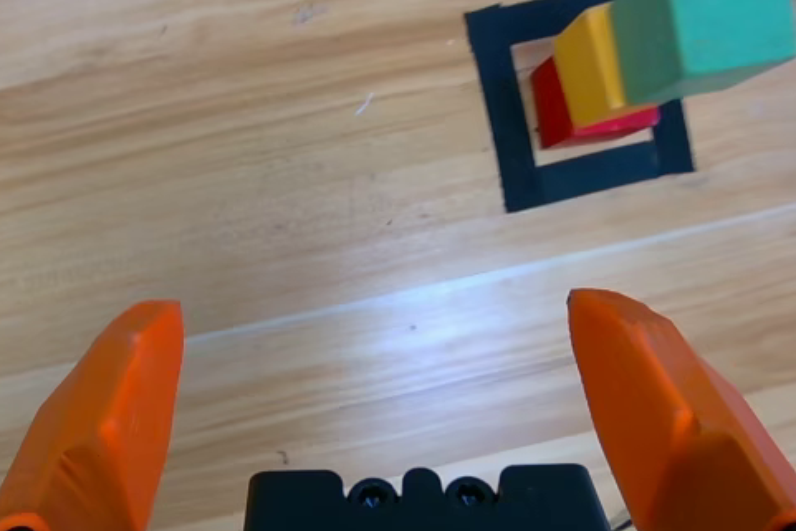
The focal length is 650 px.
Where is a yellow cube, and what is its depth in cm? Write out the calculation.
Location: (588, 55)
Opposite edges: (578, 17), (611, 118)
Size in the image = sqrt((611 - 578)^2 + (118 - 17)^2) = 106 px
Actual size: about 4.2 cm
Depth = focal length * actual size / size in the image = 650 * 4.2 / 106 = 25.8 cm
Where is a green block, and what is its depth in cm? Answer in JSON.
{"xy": [705, 20], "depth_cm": 20.9}
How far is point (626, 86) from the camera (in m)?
0.247
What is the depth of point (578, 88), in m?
0.272
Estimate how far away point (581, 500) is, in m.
0.079
